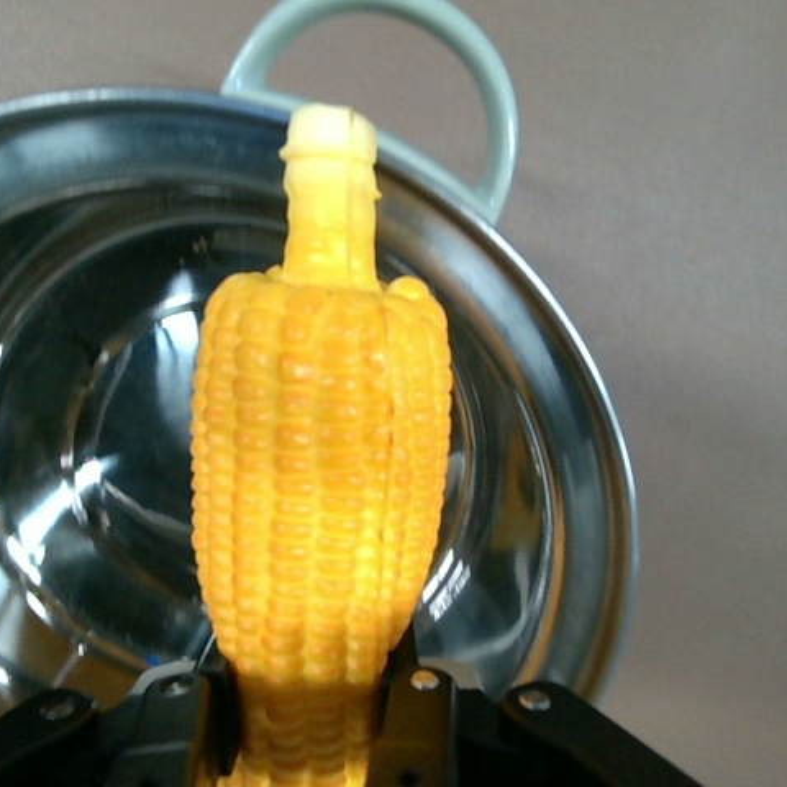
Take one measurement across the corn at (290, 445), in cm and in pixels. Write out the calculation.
True size ≈ 4.8 cm
Edge pixels: (192, 445), (448, 445)
Size in the image = 448 - 192 = 256 px
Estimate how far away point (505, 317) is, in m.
0.154
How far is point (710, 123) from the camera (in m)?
0.262
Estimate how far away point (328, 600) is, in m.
0.117
